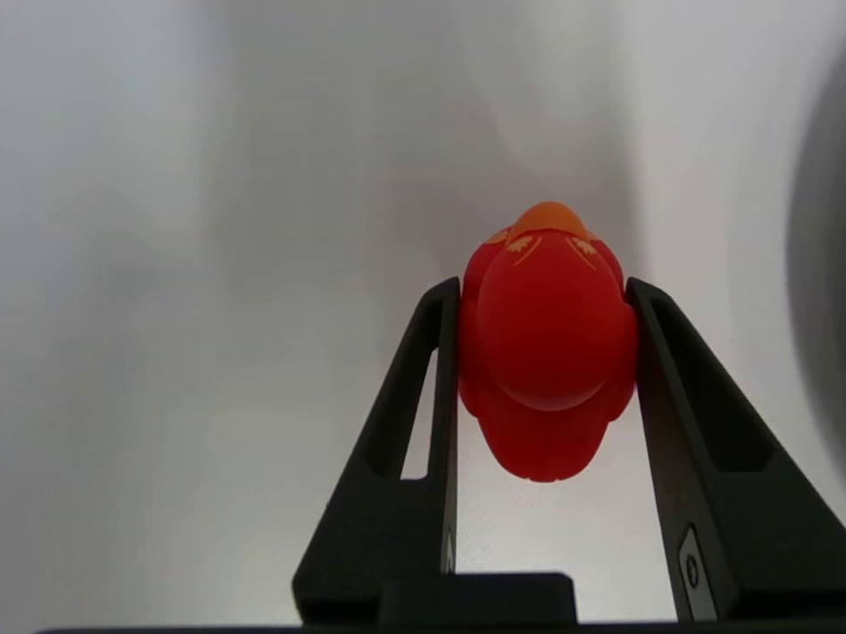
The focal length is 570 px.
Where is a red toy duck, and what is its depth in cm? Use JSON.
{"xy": [545, 318], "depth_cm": 9.6}
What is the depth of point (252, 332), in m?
0.144
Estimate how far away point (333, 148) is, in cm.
14.6
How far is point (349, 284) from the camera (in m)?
0.147
